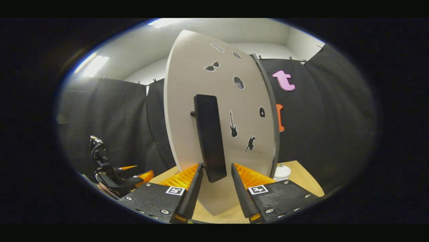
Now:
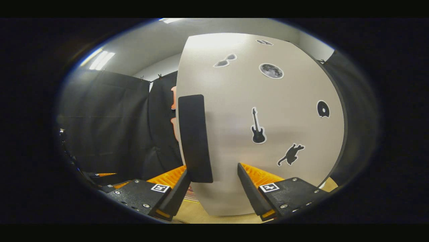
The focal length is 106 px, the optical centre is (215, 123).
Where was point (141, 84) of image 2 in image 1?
[139, 88]
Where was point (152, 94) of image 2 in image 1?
[149, 97]
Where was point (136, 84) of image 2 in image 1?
[135, 88]
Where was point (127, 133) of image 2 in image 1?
[129, 132]
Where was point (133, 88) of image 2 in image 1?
[132, 92]
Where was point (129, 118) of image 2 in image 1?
[130, 119]
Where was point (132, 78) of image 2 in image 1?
[129, 83]
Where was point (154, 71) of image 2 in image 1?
[148, 71]
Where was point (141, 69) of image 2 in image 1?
[136, 69]
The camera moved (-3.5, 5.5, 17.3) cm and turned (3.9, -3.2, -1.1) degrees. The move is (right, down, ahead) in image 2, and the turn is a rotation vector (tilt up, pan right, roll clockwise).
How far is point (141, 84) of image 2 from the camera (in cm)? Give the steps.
Same point in image 1: (139, 88)
Lens distortion: too large to triangulate
Depth ≈ 104.5 cm
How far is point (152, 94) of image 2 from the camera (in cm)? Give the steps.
Same point in image 1: (149, 97)
Lens distortion: too large to triangulate
Depth ≈ 113.6 cm
